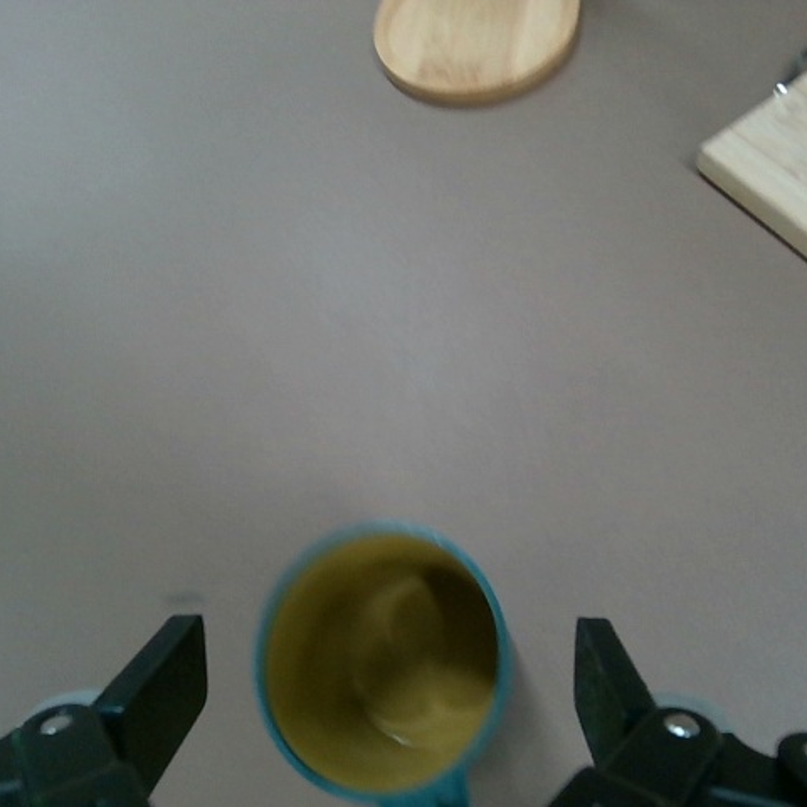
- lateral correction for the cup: Left
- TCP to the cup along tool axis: 12.3cm
